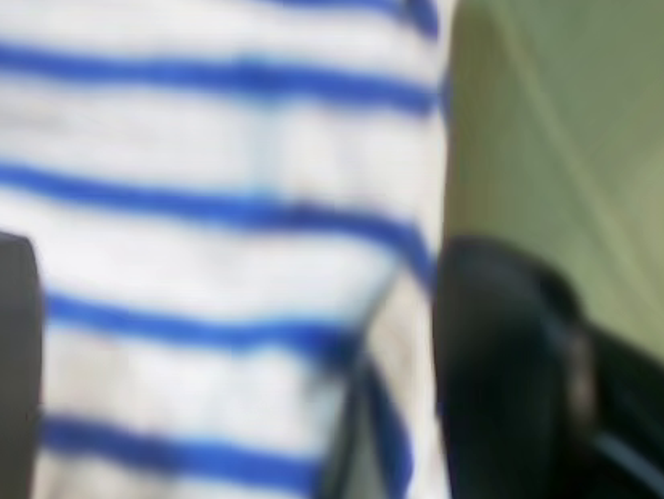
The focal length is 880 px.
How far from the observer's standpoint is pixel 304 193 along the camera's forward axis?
13.2cm

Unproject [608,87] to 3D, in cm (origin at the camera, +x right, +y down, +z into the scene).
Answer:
(4.8, -2.7, 16.6)

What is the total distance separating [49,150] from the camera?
13.7 centimetres

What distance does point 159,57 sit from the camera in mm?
147

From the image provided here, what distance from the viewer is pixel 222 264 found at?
128 millimetres

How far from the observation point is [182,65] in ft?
0.48

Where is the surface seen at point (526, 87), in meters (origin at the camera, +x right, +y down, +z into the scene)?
(0.033, -0.028, 0.165)

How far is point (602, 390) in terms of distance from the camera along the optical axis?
81mm

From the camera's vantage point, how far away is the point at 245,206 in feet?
0.43

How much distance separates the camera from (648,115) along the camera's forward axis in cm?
16.5

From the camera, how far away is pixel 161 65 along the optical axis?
0.15 metres

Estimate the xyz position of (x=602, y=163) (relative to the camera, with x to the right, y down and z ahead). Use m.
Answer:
(0.046, -0.014, 0.161)
